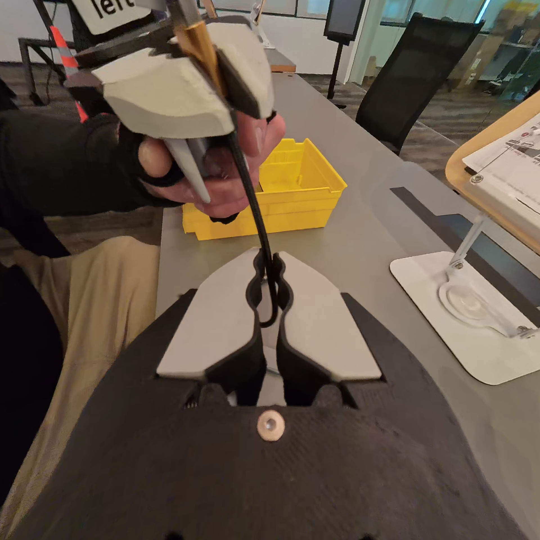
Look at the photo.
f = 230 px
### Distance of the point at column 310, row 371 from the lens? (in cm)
6.7cm

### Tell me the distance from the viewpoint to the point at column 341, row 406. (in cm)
5.6cm

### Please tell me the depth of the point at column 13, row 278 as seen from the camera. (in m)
0.289m

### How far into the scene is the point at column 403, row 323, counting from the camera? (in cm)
35.3cm

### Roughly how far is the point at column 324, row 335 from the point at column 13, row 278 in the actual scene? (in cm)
40.5cm

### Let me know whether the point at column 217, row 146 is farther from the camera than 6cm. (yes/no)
Yes

